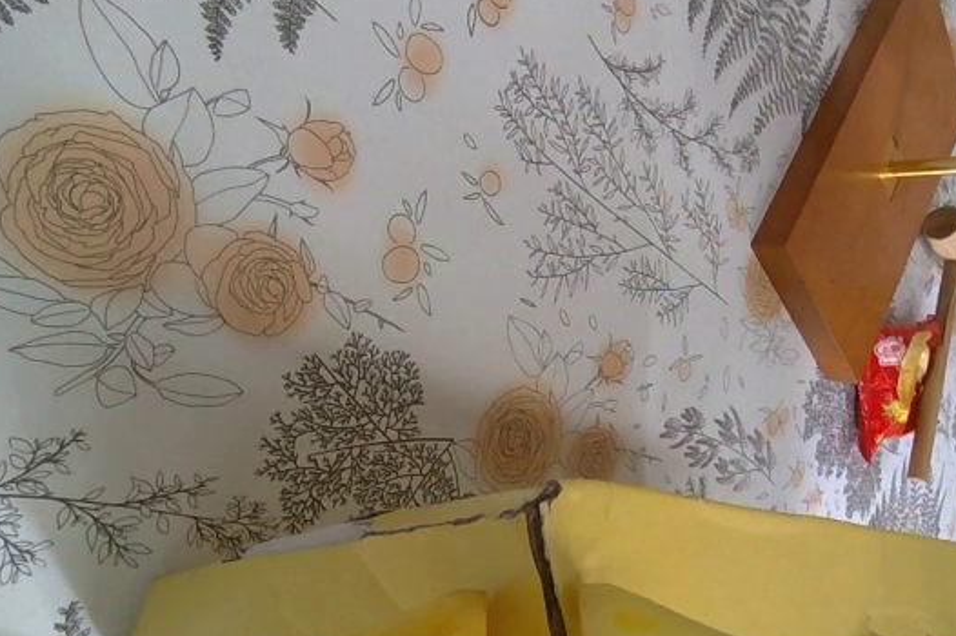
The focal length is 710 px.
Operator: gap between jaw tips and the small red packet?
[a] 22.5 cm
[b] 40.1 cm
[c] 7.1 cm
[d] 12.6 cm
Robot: [b]
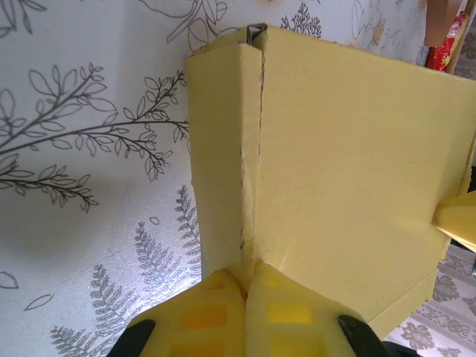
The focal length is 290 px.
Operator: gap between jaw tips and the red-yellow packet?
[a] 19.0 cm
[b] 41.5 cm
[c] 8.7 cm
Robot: [b]
